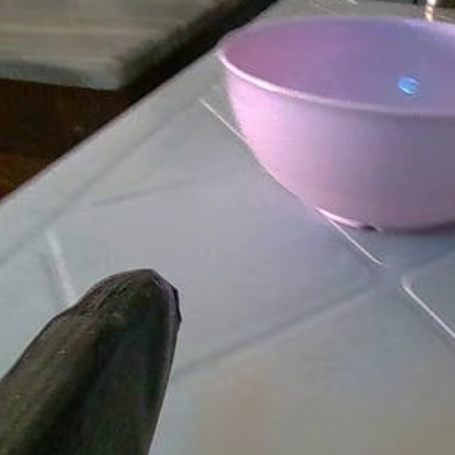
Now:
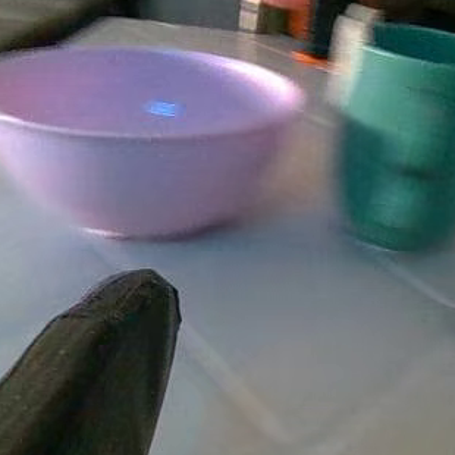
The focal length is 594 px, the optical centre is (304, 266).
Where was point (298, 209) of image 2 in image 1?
out of view
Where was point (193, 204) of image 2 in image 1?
out of view
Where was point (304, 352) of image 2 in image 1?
out of view
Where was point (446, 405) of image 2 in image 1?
out of view
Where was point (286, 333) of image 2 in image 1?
out of view
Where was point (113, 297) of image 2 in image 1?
on the gripper
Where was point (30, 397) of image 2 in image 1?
on the gripper
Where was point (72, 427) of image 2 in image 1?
on the gripper
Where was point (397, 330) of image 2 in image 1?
out of view
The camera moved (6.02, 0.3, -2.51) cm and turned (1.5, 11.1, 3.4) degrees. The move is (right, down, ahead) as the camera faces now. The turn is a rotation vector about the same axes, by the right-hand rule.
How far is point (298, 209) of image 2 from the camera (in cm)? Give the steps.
Same point in image 1: out of view, so can't triangulate
Depth ≈ 31.7 cm
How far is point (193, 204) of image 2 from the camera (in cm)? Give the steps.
Same point in image 1: out of view, so can't triangulate
Depth ≈ 23.9 cm
